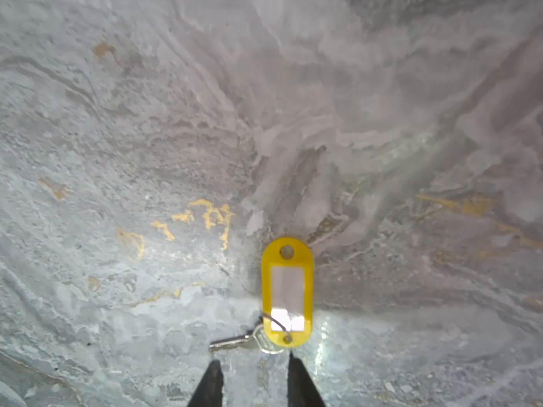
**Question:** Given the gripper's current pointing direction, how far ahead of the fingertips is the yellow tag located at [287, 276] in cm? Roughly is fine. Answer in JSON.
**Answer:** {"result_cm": 3}

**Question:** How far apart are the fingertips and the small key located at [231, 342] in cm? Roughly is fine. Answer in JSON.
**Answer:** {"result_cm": 4}

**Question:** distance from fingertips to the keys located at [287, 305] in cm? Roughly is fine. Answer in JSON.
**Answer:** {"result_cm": 3}

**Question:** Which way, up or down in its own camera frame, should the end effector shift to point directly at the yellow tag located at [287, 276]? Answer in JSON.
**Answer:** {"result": "up"}

